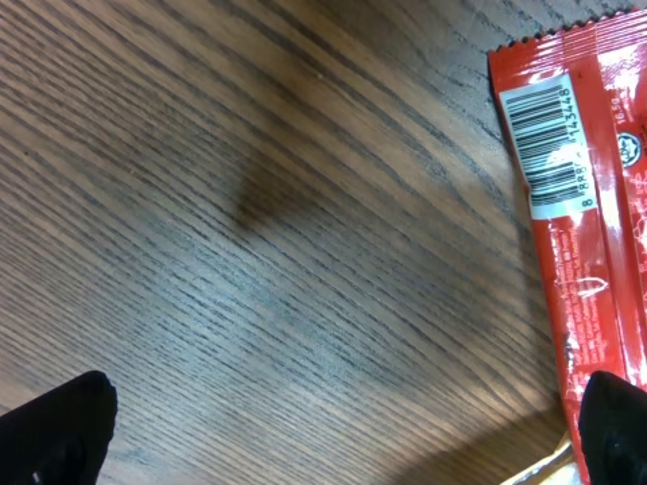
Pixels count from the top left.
> Estimate, in the real 3D scene, the distance from the surface at (x=584, y=268) to the surface at (x=638, y=78).
A. 10 cm
B. 5 cm
B.
> Which is nearer to the camera, would you say: the surface at (x=223, y=381) or the surface at (x=173, y=142)?
A. the surface at (x=173, y=142)
B. the surface at (x=223, y=381)
A.
> How far does the surface at (x=173, y=142) sit from the surface at (x=38, y=287)?
A. 7 cm
B. 12 cm
A.
